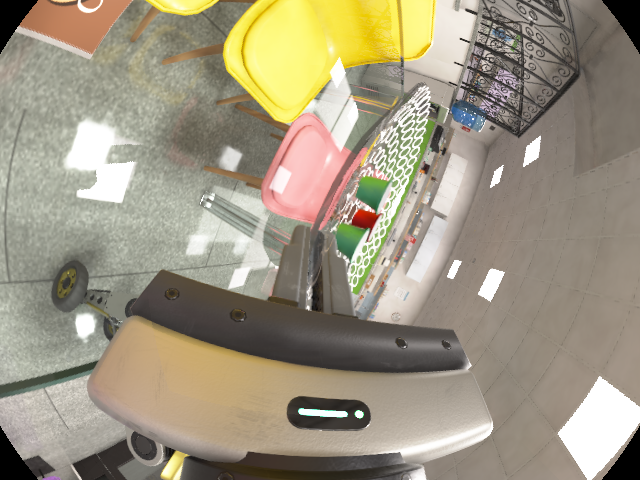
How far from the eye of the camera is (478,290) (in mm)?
3300

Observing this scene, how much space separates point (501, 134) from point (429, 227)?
12.697ft

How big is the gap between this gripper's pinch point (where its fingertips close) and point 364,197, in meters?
0.09

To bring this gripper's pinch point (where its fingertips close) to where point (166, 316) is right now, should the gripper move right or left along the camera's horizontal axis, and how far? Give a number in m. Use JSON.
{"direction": "left", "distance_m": 0.034}

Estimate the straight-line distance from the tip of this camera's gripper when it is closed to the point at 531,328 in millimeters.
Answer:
2826

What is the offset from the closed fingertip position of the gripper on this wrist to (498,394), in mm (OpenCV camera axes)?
(1913, 1651, 1266)

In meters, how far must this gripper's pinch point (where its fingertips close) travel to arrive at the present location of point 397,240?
3.96

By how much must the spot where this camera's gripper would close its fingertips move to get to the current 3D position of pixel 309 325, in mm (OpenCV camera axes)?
(2, 24, -92)

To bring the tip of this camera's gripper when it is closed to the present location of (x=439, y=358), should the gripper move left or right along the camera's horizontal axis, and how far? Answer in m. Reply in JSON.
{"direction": "right", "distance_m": 0.045}

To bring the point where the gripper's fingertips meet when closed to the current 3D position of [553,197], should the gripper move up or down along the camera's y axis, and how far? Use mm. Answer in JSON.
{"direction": "up", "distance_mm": 582}

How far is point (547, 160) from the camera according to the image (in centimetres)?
205.7

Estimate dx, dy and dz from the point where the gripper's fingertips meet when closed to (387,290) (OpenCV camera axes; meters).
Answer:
(2.130, 1.589, 6.530)

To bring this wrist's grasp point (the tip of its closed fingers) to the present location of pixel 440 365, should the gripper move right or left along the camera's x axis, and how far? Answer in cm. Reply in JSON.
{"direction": "right", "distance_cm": 4.4}

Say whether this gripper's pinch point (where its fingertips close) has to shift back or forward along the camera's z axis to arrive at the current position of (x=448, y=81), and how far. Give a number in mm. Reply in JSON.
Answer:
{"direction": "forward", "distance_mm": 1458}

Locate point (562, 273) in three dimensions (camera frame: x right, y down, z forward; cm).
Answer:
(255.0, 35.2, 131.7)

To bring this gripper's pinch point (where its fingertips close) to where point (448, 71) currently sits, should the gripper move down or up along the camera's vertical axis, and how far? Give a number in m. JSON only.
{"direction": "up", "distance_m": 1.641}

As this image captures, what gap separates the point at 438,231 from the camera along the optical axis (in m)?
5.95

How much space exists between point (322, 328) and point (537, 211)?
3888 millimetres

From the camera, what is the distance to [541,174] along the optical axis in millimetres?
2212

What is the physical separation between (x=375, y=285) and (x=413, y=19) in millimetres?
3972
